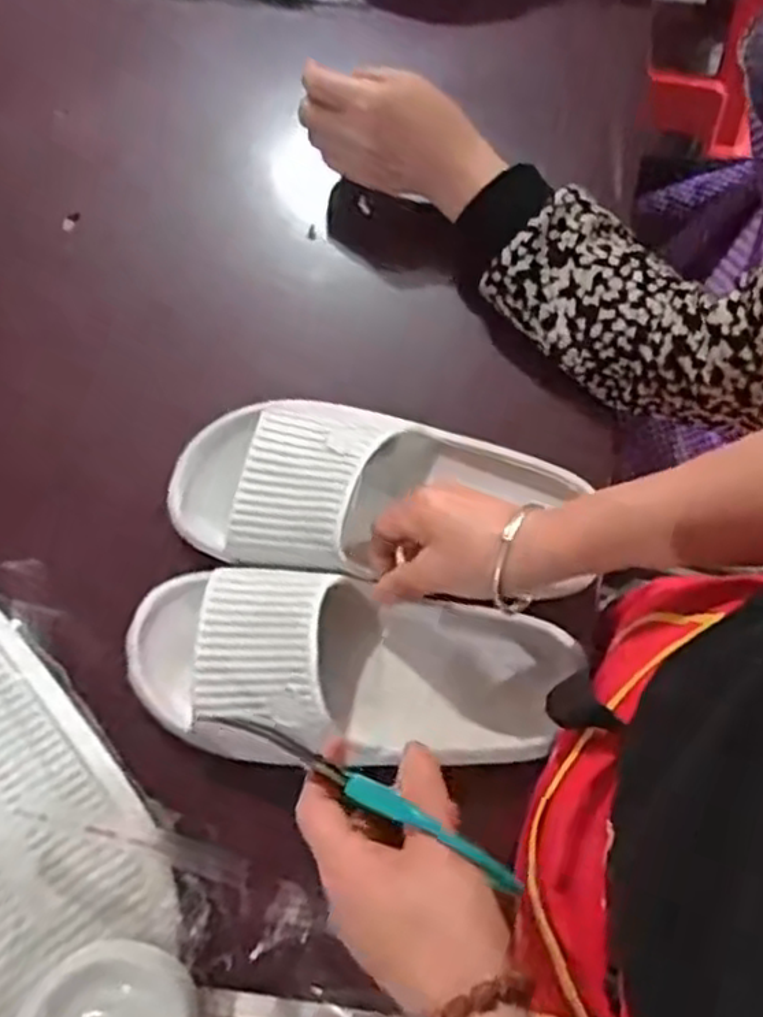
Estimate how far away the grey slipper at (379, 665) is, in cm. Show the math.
Edges: (125, 636), (578, 668)
Real span across the view ≈ 25.7 cm
Apparent span = sqrt((578 - 125)^2 + (668 - 636)^2) = 454 px
Focal length ≈ 860 px
Depth = focal length * real span / apparent span = 860 * 25.7 / 454 = 48.7 cm
